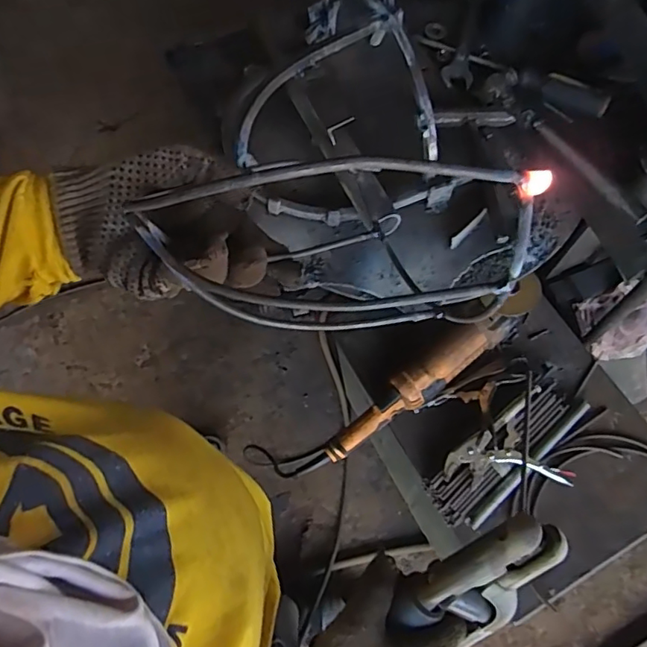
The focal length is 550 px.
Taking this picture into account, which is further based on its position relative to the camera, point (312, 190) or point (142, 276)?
point (312, 190)

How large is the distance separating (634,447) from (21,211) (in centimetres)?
78.1

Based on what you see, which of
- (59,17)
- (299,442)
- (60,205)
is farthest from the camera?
(59,17)

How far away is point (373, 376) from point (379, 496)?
0.500 meters

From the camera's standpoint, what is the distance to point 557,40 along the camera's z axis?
67.5 centimetres

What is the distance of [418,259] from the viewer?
531mm

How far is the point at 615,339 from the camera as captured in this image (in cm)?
108.4

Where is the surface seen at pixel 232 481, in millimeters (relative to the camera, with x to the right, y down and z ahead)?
(-65, 113, 395)

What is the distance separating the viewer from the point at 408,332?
0.825 metres

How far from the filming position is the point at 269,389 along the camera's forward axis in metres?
1.361

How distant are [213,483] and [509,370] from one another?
1.830 ft

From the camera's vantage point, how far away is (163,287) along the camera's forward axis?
1.229 feet

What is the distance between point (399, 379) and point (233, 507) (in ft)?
1.406

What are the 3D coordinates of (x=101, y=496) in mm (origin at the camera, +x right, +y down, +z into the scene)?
(-113, 87, 281)

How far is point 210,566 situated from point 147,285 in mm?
184

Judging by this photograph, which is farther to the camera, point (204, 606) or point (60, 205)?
point (60, 205)

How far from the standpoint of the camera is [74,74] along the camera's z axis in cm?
216.9

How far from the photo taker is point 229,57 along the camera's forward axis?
0.604 meters

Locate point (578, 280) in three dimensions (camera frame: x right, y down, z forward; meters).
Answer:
(0.521, -0.087, 1.096)

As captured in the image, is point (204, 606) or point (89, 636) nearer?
point (89, 636)

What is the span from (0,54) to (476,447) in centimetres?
233.1

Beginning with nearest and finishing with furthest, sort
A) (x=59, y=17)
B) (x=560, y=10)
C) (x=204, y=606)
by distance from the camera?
(x=204, y=606)
(x=560, y=10)
(x=59, y=17)

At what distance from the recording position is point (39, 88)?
84.91 inches
